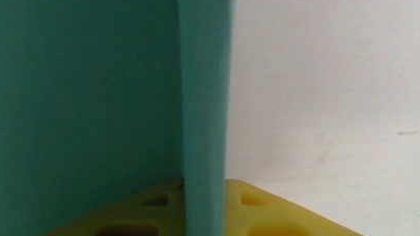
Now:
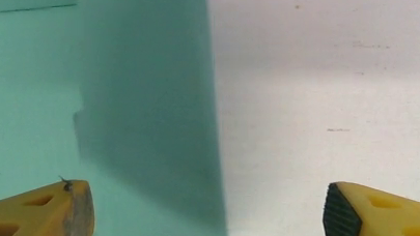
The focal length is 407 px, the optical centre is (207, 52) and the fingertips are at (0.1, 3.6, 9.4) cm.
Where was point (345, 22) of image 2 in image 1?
out of view
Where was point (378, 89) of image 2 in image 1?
out of view
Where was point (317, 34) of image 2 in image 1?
[408, 15]
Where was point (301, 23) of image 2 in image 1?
out of view
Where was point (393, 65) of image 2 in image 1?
out of view
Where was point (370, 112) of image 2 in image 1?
out of view
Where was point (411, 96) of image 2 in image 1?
out of view
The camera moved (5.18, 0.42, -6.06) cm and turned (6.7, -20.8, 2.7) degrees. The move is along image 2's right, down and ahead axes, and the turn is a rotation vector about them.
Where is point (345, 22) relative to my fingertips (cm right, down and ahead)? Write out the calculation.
In image 1: out of view, so can't triangulate
Estimated depth: about 14.5 cm
Right of the camera = (x - centre x) * depth / focal length = (345 - 207) * 14.5 / 407 = 4.9 cm
Down from the camera = (y - centre y) * depth / focal length = (22 - 52) * 14.5 / 407 = -1.1 cm
From the fingertips = (right, down, depth) - fingertips = (4.9, -1.1, 14.5) - (0.1, 3.6, 9.4) = (4.8, -4.7, 5.1) cm
Between the fingers? no
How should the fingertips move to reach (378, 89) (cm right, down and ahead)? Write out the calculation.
In image 1: out of view, so can't triangulate
Estimated depth: about 14.7 cm
Right of the camera = (x - centre x) * depth / focal length = (378 - 207) * 14.7 / 407 = 6.2 cm
Down from the camera = (y - centre y) * depth / focal length = (89 - 52) * 14.7 / 407 = 1.3 cm
From the fingertips = (right, down, depth) - fingertips = (6.2, 1.3, 14.7) - (0.1, 3.6, 9.4) = (6.1, -2.3, 5.3) cm
Between the fingers? no
